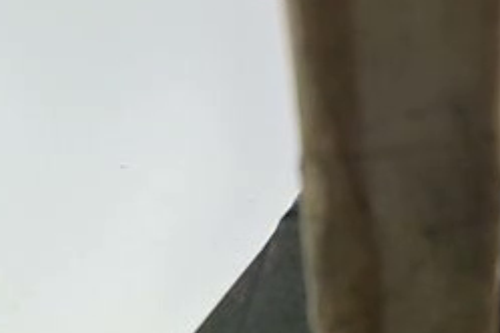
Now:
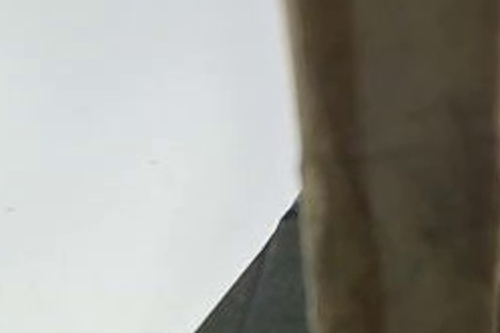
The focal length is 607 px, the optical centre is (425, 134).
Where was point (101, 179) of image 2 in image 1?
[75, 187]
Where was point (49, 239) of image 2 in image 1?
[23, 246]
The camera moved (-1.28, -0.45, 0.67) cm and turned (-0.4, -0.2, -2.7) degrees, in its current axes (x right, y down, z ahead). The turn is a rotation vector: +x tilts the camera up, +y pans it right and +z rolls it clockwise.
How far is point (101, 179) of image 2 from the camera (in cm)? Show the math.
Match in image 1: (75, 187)
Lens distortion: small
Without the rotation = (75, 187) rotated by (0.4, 0.2, 2.7) degrees = (76, 166)
Parallax in x = 76 - 101 = -25 px
Pixels from centre = 76 - 425 = -349 px
Depth = (focal length * move right - pixels from centre * move ahead) / parallax = (607 * (-1.28) - (-349) * 0.67) / (-25) = (-776.96 - (-233.83)) / (-25) = -543.13 / (-25) = 21.7 cm
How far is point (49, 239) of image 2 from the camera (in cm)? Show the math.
Match in image 1: (23, 246)
Lens distortion: small
Without the rotation = (23, 246) rotated by (0.4, 0.2, 2.7) degrees = (22, 222)
Parallax in x = 22 - 49 = -27 px
Pixels from centre = 22 - 425 = -403 px
Depth = (focal length * move right - pixels from centre * move ahead) / parallax = (607 * (-1.28) - (-403) * 0.67) / (-27) = (-776.96 - (-270.01)) / (-27) = -506.95 / (-27) = 18.8 cm
